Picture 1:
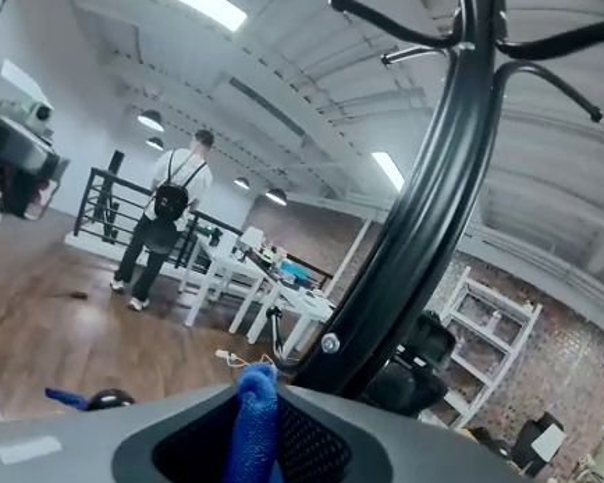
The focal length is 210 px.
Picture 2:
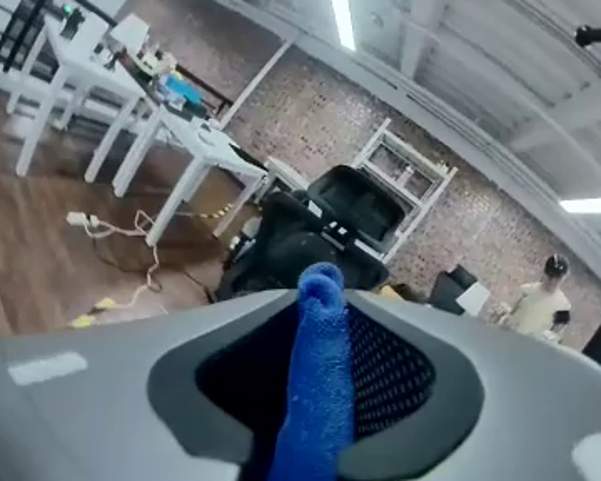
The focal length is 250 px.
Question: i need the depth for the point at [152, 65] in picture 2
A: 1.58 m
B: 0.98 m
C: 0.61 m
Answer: A

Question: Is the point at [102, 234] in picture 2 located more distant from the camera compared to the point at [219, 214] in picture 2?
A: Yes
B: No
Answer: B

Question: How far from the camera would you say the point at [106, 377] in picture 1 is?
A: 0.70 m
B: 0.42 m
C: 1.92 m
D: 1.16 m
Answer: A

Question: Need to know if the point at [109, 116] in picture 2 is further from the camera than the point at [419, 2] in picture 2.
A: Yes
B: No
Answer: A

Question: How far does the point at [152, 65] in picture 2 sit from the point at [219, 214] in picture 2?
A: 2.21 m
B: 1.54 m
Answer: B

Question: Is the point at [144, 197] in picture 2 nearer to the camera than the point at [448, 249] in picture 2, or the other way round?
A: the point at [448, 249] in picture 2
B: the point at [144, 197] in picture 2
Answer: B

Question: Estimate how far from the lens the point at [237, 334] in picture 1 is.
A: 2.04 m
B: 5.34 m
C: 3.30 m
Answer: A

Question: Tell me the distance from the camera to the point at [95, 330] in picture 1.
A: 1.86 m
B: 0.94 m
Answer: B

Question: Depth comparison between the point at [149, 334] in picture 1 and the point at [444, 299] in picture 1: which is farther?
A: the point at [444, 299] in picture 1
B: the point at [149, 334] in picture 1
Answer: A

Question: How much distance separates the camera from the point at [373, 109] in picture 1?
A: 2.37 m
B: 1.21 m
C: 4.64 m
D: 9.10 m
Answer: A

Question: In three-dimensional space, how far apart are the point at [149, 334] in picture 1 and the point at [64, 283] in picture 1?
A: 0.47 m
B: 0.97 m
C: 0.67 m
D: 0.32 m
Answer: B

